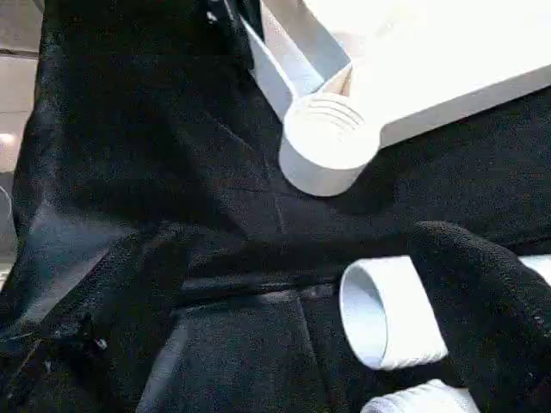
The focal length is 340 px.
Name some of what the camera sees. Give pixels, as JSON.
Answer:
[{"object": "corner socket", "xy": [327, 142]}]

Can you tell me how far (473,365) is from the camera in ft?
0.259

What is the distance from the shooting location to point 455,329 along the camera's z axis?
3.33 inches

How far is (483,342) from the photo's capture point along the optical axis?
0.076 metres

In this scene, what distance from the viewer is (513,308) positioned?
0.068 m

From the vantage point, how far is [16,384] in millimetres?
51

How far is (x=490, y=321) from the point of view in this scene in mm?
74

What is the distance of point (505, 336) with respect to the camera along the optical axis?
70mm

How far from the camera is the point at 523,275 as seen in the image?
2.84 inches
